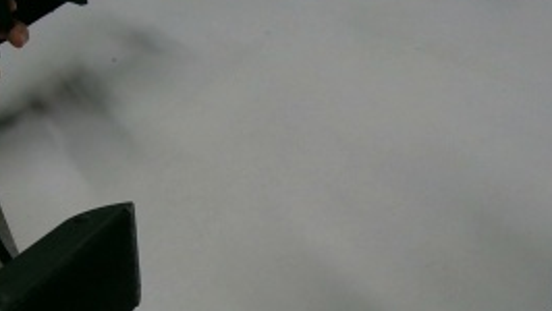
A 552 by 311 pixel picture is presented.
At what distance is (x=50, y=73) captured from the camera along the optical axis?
0.430 m

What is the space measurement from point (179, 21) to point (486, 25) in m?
0.258

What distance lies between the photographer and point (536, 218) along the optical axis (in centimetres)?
17.8

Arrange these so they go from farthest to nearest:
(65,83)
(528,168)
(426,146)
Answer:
(65,83) > (426,146) > (528,168)

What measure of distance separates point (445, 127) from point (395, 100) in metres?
0.036

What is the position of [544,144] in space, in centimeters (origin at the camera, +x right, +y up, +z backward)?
(12.3, 0.5, -20.0)

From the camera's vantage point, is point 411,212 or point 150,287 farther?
point 150,287

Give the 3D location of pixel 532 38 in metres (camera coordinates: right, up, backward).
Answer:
(0.142, 0.065, -0.246)

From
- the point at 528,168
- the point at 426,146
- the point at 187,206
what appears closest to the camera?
the point at 528,168

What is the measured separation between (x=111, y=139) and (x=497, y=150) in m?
0.251

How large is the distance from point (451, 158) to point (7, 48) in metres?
0.486

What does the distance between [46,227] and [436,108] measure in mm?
243

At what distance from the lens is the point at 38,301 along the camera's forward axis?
2.51 inches

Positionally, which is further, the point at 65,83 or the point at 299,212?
the point at 65,83

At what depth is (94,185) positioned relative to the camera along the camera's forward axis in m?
0.299

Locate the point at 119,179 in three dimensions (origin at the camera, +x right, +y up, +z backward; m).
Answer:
(-0.100, -0.016, -0.294)

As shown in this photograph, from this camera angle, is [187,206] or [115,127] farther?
[115,127]

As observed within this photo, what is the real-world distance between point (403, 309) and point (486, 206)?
0.059 meters

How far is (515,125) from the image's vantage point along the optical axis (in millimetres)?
212

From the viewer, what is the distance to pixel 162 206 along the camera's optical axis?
263 millimetres

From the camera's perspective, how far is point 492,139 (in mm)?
212

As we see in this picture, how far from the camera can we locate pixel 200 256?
9.03 inches

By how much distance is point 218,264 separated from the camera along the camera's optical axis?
22.2 cm
